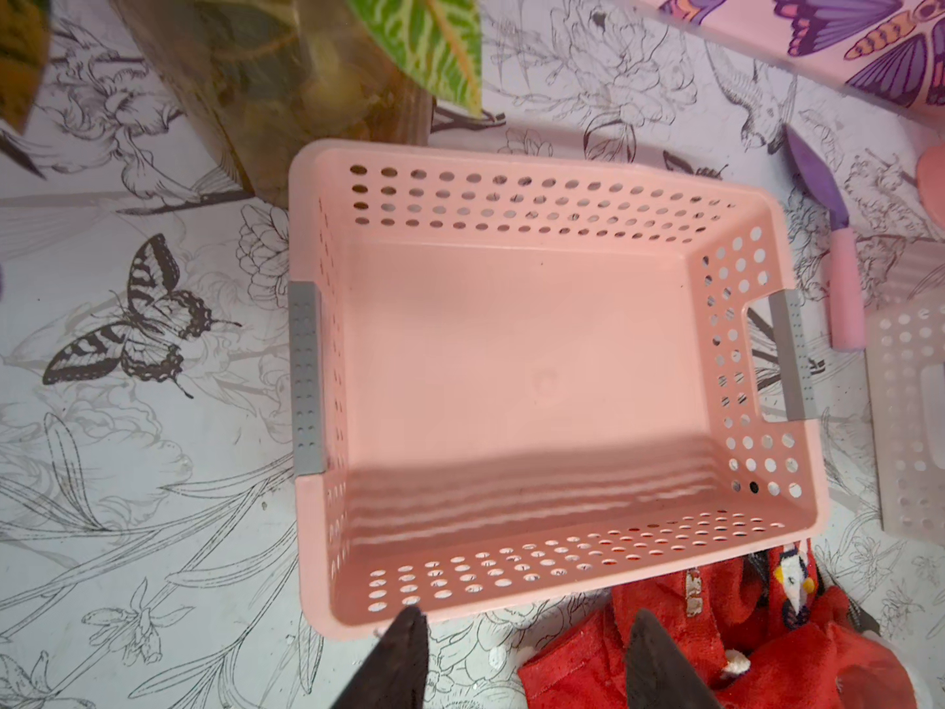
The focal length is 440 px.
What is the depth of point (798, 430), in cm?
28.0
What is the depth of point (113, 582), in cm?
22.5
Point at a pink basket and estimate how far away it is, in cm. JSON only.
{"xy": [535, 443], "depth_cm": 30.2}
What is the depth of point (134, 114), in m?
0.255
